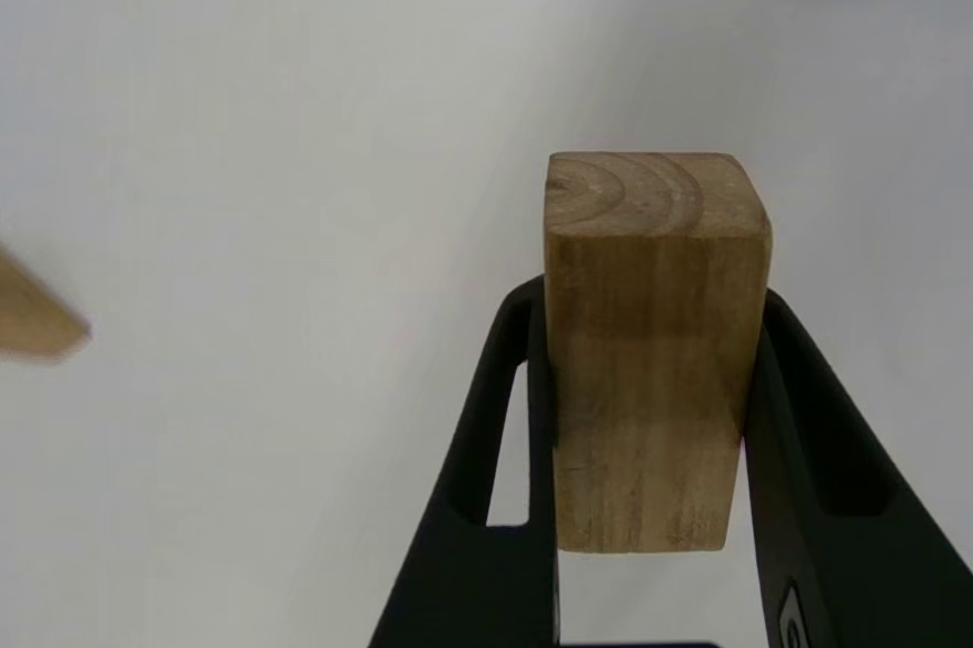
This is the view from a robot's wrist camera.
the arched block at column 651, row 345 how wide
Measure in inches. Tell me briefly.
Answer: Looks like 1.2in.
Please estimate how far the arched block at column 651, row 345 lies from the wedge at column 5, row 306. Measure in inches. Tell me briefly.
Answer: approx 10.1in
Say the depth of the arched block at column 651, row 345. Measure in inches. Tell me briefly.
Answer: Depth: 4.1in.
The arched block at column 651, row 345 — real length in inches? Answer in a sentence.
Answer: My estimate is 2.7in.
